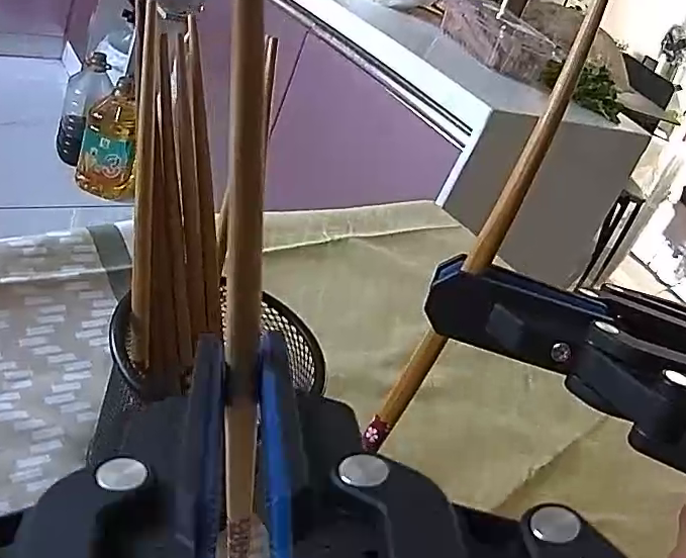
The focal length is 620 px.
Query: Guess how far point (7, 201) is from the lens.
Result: About 146.9cm
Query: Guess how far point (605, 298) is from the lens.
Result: About 18.5cm
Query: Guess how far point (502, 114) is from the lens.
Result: About 79.5cm
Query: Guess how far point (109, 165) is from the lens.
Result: About 160.1cm
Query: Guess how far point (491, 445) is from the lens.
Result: About 40.3cm
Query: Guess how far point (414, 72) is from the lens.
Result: About 86.1cm
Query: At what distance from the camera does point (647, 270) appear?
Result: About 424.5cm
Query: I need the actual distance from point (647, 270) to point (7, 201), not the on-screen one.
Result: About 420.5cm
